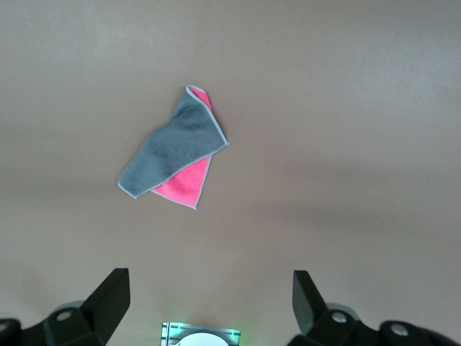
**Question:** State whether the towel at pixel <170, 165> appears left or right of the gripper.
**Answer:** Looks like left.

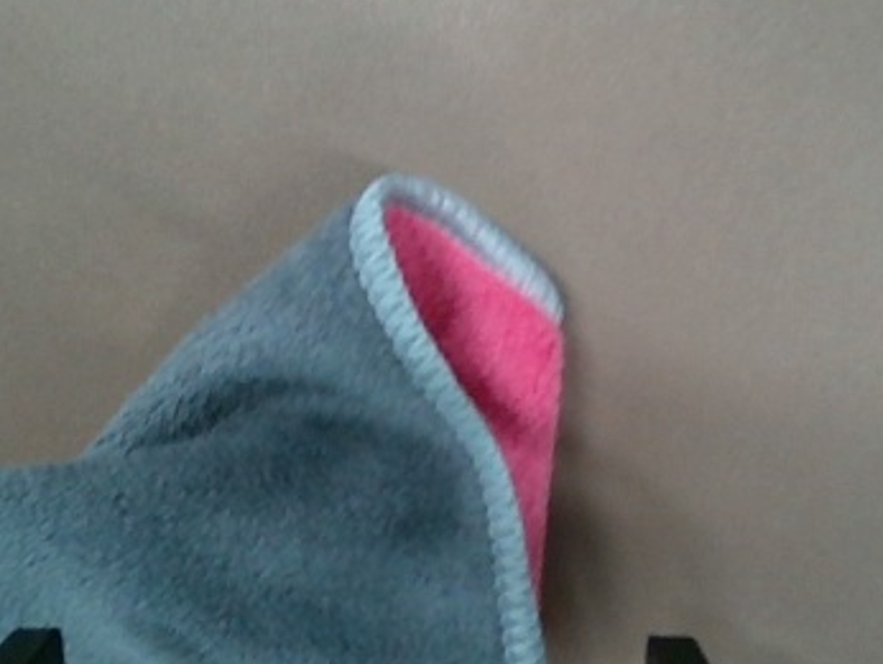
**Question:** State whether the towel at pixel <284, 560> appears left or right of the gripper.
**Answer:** Looks like left.

